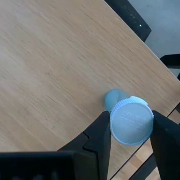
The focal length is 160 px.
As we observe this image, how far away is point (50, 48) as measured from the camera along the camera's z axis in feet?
0.463

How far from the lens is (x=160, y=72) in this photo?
14.6 centimetres

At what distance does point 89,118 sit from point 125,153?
0.051 meters

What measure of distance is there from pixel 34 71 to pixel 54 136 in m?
0.060

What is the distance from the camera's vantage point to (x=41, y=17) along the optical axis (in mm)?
137

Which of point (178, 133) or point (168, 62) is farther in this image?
point (168, 62)

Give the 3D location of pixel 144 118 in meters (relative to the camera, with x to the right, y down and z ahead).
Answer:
(0.030, 0.016, 0.086)

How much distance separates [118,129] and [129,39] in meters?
0.088

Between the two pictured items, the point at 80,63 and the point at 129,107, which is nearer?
the point at 129,107

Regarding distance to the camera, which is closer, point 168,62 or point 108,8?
point 108,8

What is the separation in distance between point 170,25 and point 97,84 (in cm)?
117.7

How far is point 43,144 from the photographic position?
0.153 m

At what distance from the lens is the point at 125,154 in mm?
158

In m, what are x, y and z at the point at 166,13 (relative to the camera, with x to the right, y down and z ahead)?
(0.537, -0.541, 1.060)

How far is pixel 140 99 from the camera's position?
0.089m

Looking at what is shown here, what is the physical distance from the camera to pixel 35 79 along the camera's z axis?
0.145m

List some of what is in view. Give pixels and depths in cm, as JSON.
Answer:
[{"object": "small blue medicine bottle", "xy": [129, 122], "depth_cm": 8.7}]

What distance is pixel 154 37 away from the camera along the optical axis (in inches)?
42.57
